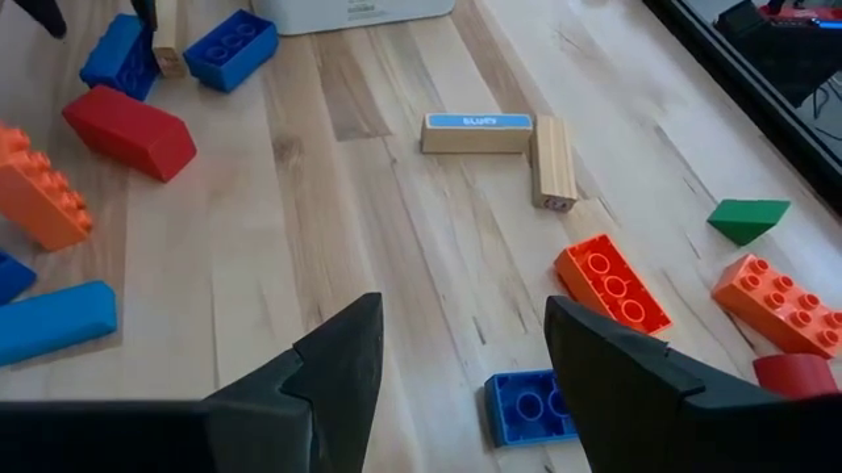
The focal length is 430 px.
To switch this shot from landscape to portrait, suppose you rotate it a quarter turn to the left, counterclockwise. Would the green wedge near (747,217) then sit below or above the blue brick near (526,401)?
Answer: above
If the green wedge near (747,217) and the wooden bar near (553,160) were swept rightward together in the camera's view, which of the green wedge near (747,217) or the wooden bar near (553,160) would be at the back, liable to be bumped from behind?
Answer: the wooden bar
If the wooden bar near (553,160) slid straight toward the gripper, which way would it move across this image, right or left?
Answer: left
